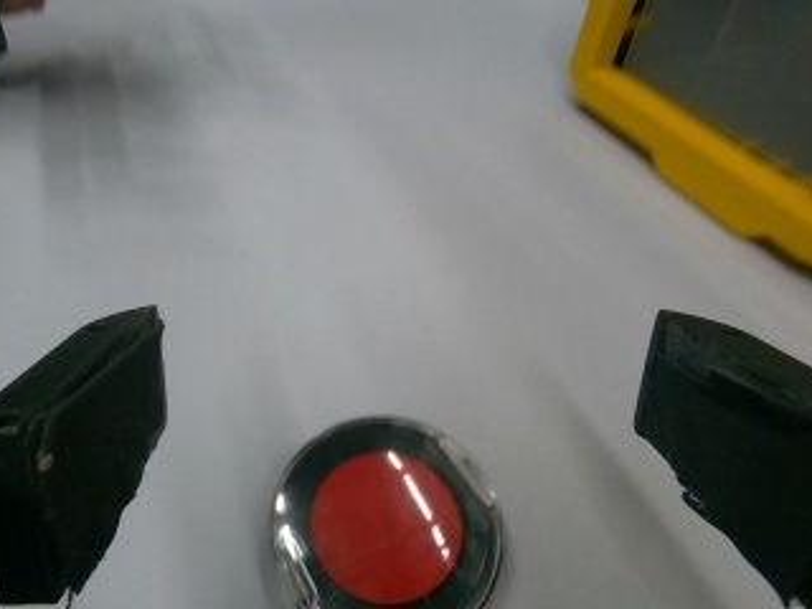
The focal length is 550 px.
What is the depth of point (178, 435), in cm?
17.0
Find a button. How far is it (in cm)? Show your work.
Pixel: (389, 531)
Edge pixels: (275, 513), (496, 513)
Apparent size = 496 - 275 = 221 px
True size ≈ 6.0 cm
Distance = focal length × true size / apparent size = 550 × 6.0 / 221 = 14.9 cm
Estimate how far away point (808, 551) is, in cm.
6.2
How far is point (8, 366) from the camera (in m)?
0.186
